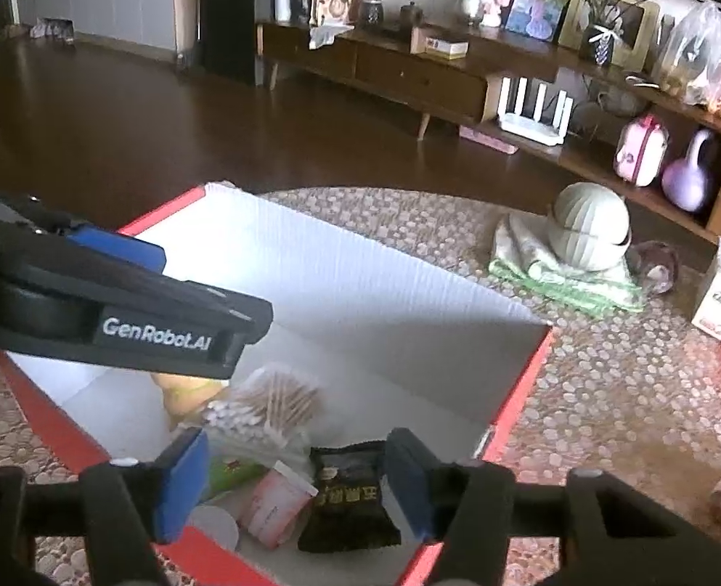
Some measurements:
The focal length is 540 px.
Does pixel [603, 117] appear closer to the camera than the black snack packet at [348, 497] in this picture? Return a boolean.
False
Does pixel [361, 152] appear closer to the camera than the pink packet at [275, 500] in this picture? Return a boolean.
False
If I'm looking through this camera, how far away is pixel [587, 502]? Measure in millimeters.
Its depth is about 79 millimeters.
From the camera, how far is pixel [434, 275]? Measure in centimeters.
I'd say 34.2 centimeters.
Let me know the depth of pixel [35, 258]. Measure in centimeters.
9.8 centimeters, roughly.
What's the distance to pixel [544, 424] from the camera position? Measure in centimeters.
Close to 39.1 centimeters.
